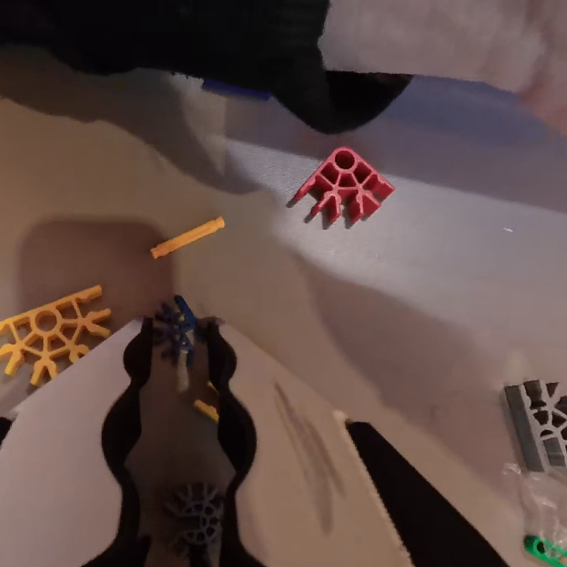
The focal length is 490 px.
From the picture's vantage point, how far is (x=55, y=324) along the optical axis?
0.135 meters

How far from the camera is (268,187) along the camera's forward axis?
0.175m

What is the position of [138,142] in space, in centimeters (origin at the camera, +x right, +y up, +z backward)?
(-5.0, 4.5, -16.7)

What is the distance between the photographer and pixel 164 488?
0.135m

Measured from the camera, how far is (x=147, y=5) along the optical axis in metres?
0.104

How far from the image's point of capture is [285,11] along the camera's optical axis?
0.287 ft

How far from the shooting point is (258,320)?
0.161 m

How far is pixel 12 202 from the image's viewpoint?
148mm

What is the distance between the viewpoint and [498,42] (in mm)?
87

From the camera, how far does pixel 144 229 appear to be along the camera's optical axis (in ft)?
0.520

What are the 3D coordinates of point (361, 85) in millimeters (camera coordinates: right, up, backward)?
(14, 41, -123)
